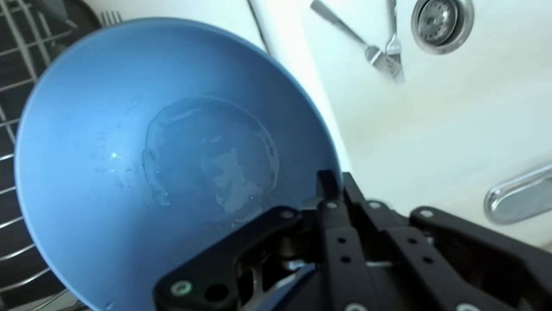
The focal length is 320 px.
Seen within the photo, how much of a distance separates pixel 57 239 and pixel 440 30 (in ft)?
2.056

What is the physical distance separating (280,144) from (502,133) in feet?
1.888

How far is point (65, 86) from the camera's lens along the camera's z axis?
146mm

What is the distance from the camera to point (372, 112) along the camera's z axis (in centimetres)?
58.3

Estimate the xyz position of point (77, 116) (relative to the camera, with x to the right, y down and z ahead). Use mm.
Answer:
(-102, -21, 161)

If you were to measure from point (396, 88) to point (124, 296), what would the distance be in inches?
21.40

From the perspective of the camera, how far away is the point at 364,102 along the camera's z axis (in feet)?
1.900

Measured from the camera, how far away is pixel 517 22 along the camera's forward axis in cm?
55.2

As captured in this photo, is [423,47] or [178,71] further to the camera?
[423,47]

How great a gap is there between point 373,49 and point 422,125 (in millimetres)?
169

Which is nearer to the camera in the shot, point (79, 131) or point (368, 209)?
point (368, 209)

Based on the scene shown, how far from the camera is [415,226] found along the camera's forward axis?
0.392ft

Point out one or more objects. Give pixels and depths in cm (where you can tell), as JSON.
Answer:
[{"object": "white sink", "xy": [431, 112], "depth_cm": 58.8}, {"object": "dark dish rack", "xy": [9, 173]}, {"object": "blue bowl", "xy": [185, 77], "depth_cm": 18.4}]

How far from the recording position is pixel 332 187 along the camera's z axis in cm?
14.9

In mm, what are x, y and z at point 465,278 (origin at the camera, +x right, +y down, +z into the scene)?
(63, 41, 106)

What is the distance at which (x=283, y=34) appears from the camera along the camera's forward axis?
371 millimetres

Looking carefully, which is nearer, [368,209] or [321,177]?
[368,209]

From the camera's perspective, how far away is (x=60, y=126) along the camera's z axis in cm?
15.6
